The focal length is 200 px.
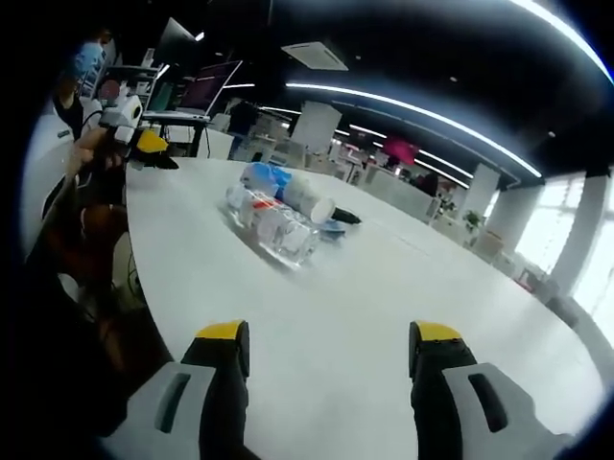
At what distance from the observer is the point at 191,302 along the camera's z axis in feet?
0.467

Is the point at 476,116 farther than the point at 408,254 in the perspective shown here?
Yes

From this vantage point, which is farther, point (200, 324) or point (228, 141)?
point (228, 141)

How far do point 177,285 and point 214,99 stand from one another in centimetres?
68.7

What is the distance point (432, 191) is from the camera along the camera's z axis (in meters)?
2.673

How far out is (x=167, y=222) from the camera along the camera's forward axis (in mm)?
219

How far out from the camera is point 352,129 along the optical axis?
4.159 metres

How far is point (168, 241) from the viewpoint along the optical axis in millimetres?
192

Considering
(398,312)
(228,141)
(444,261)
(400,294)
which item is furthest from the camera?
(228,141)

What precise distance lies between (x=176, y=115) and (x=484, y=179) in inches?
222.48

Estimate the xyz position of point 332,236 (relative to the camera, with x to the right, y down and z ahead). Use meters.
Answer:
(0.013, 0.001, 0.350)

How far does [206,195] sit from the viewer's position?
0.348 m

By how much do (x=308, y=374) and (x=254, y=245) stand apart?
0.182m

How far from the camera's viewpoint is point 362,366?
15.2 cm

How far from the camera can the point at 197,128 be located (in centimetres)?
62.6

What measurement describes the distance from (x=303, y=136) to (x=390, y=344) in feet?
15.977

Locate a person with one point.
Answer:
(82,220)

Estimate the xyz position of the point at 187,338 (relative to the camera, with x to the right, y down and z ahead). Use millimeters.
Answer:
(-103, 78, 112)
